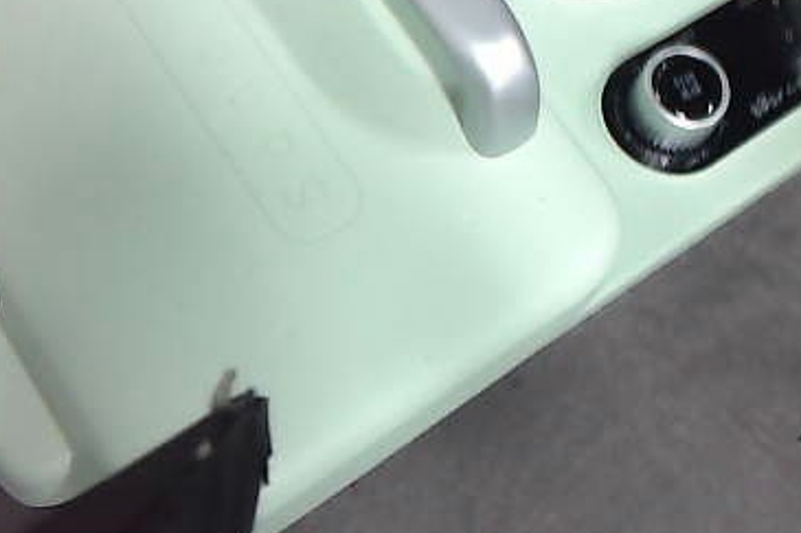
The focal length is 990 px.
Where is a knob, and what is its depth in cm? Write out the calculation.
Pixel: (681, 82)
Edge pixels: (652, 144), (706, 53)
Size in pixels = sqrt((706 - 652)^2 + (144 - 53)^2) = 106 px
True size: about 3.7 cm
Depth = focal length * true size / size in pixels = 990 * 3.7 / 106 = 34.6 cm
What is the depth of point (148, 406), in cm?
26.5
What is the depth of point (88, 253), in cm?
27.6
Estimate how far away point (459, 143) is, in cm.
30.7
